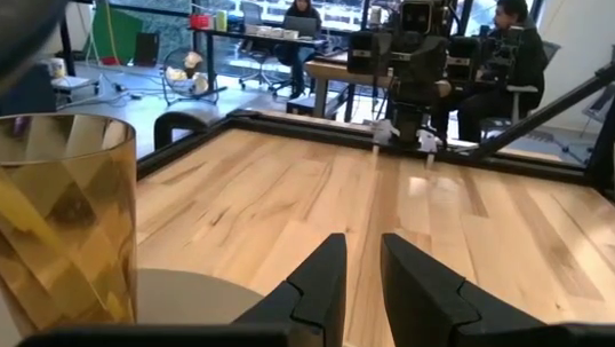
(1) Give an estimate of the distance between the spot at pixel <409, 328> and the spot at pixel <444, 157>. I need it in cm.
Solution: 68cm.
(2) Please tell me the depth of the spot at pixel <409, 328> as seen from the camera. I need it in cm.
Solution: 8cm.
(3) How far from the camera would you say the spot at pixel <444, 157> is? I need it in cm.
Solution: 71cm.
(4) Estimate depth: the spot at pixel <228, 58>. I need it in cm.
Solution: 447cm.
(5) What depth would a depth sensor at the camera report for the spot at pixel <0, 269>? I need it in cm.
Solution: 19cm.
